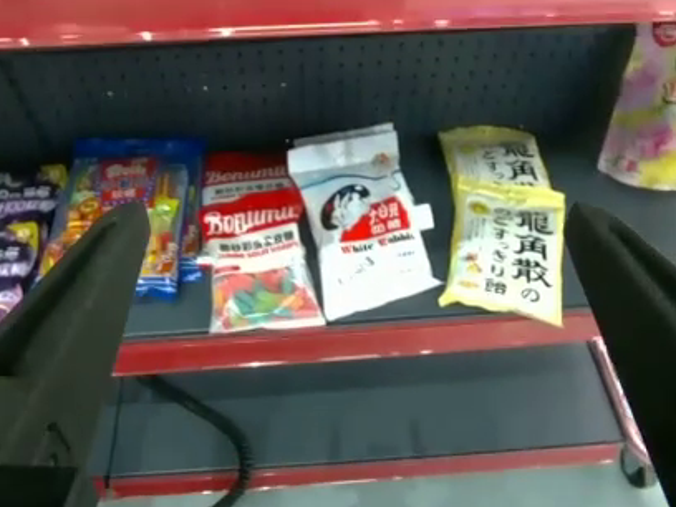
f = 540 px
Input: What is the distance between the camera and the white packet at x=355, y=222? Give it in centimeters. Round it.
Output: 64 cm
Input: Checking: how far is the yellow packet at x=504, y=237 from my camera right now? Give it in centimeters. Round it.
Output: 66 cm
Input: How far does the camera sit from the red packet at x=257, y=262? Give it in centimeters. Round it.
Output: 62 cm
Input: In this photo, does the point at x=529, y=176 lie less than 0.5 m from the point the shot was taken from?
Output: no
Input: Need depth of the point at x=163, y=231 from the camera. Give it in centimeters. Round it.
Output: 64 cm
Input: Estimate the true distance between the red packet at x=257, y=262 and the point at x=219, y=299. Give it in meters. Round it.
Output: 0.06 m
